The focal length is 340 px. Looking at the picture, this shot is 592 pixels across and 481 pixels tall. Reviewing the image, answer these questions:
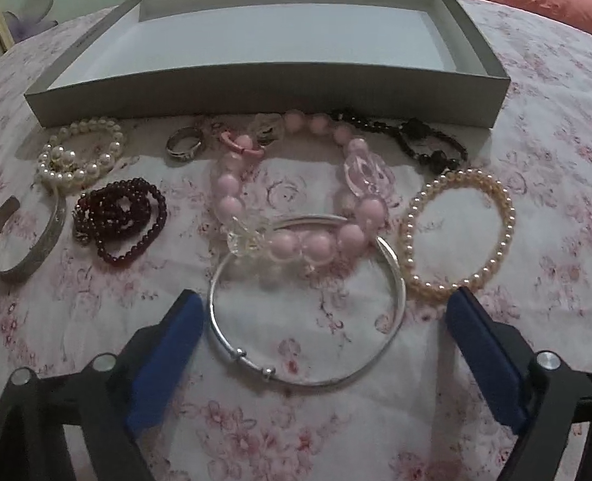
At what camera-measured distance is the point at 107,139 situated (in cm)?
18.1

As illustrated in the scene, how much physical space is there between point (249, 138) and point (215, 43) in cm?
13.1

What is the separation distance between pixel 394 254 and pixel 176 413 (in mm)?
101

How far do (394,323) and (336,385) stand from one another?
30 mm

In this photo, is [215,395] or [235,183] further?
[235,183]

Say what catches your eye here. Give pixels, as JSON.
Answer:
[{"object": "cream pearl bracelet", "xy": [508, 220]}, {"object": "thin silver bangle", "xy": [311, 222]}, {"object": "black strand", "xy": [415, 133]}, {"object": "ring", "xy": [187, 144]}, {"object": "pink bead bracelet", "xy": [235, 202]}]

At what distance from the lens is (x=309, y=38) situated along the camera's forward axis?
21.8 cm

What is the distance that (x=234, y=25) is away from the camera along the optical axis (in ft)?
0.798

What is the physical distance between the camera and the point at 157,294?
4.95 inches

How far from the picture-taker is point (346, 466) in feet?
0.294

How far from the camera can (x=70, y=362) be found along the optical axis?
0.365 ft

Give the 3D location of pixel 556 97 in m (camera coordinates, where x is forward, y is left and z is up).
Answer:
(0.174, -0.191, 0.101)

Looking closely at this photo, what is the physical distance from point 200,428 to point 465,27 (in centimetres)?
27.6

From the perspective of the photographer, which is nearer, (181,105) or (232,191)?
(232,191)

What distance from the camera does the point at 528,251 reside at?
119 mm

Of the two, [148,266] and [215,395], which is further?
[148,266]

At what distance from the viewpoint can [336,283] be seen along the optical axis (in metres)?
0.123

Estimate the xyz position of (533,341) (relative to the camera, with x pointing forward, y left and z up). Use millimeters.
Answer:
(101, -89, -42)
